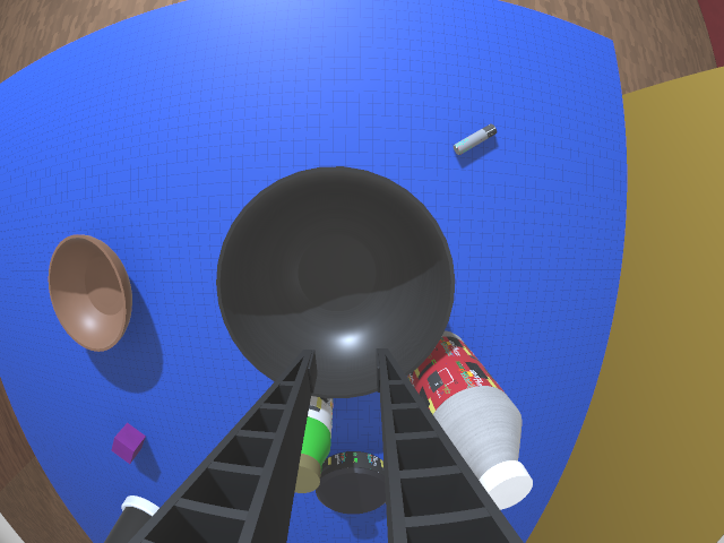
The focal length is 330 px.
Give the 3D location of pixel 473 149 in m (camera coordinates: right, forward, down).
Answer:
(0.101, 0.271, -0.110)

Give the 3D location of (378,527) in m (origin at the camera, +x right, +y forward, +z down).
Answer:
(0.023, 0.364, 0.361)

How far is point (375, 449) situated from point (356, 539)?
0.646 ft

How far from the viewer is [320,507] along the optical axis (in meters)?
0.35

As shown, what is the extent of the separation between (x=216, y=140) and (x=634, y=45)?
1660 millimetres

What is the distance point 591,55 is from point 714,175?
255 mm

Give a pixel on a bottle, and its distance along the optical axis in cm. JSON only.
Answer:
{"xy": [475, 417], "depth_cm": 17.8}

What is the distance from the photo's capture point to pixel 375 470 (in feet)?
0.99

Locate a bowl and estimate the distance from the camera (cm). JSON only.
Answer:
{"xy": [335, 277], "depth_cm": 28.5}

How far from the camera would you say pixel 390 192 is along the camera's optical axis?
22.8cm

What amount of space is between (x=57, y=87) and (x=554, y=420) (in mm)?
748

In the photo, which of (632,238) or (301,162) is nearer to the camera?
(301,162)

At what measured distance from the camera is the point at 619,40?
82.0 centimetres

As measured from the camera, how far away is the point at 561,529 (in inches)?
20.07

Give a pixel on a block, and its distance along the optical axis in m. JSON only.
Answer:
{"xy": [128, 442], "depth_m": 0.291}

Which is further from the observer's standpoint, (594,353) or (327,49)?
(594,353)

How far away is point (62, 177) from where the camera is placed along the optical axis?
252 mm

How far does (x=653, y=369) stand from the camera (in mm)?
377

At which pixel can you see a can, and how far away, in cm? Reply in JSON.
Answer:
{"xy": [352, 482], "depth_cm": 29.9}

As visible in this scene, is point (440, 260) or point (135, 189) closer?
point (440, 260)

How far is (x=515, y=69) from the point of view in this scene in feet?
0.84

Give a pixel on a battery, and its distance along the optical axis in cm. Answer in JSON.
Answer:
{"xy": [474, 139], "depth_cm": 25.9}
